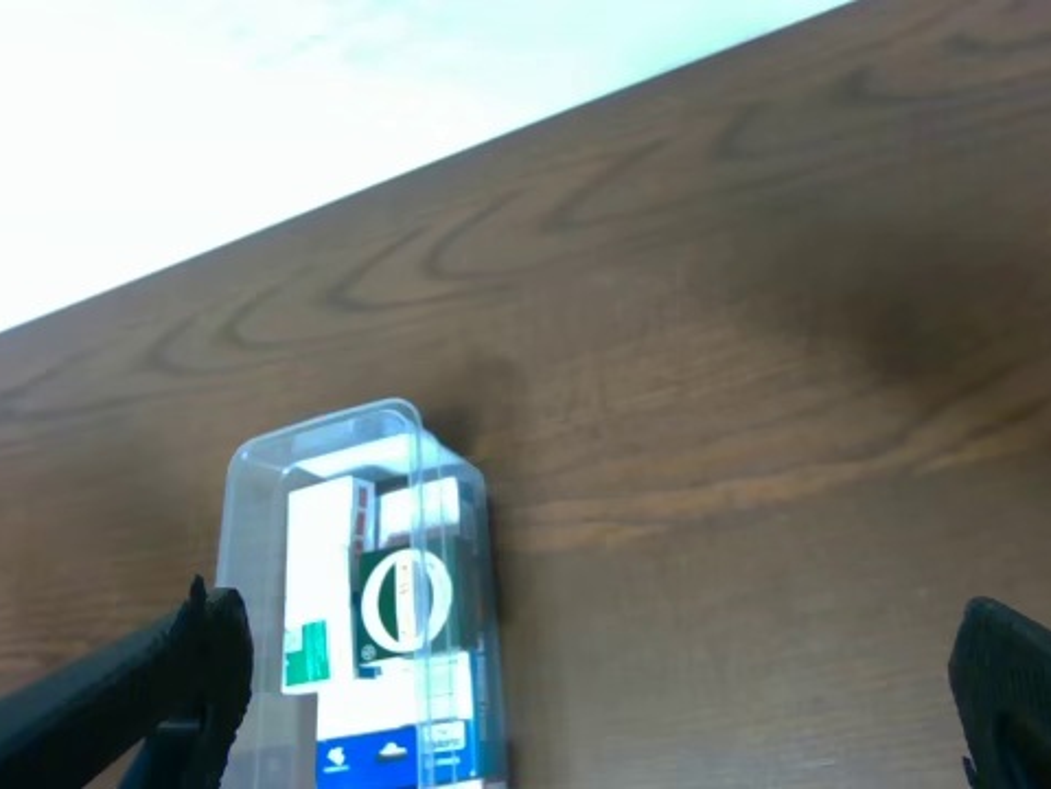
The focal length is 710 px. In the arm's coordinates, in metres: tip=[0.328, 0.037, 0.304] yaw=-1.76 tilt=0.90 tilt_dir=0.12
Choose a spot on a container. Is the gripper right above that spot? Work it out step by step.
Container: pixel (423, 658)
Where the gripper would land: (820, 689)
Offset right in the image ≈ -0.204 m
Offset up in the image ≈ 0.015 m
Image right, in the arm's axes = (cos(yaw), sin(yaw)) = (cos(-1.76), sin(-1.76)) = (-0.188, -0.982)
Image up, in the arm's axes = (-sin(yaw), cos(yaw)) = (0.982, -0.188)
Move = offset right * image right + offset up * image up = -0.204 * (-0.188, -0.982) + 0.015 * (0.982, -0.188) = (0.053, 0.198) m
Target = tip + move = (0.328, 0.037) + (0.053, 0.198) = (0.381, 0.235) m
Length of the move = sqrt(0.053^2 + 0.198^2) = 0.205 m
Lined up (within 0.02 m)? 0.205 >= 0.02, so no
